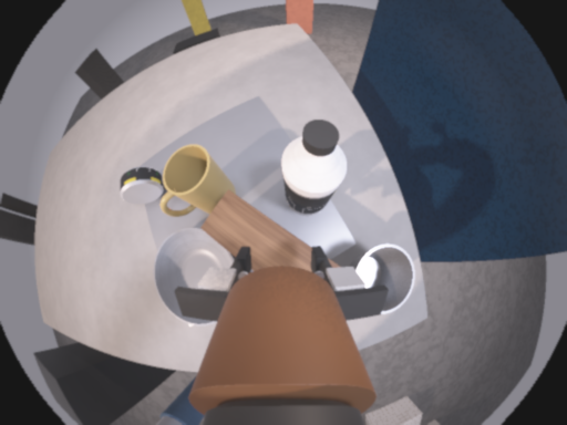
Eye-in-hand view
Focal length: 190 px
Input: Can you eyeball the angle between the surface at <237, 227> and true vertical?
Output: 90 deg
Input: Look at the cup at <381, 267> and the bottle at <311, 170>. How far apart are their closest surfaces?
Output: 8.0 centimeters
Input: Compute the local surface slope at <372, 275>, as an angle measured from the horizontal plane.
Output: 0 deg
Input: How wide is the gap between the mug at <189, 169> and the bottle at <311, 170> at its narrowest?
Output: 8.2 centimeters
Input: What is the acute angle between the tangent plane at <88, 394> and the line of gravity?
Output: 0 deg
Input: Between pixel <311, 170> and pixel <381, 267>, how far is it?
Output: 20.4 centimeters
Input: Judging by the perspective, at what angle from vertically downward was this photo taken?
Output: 13 deg
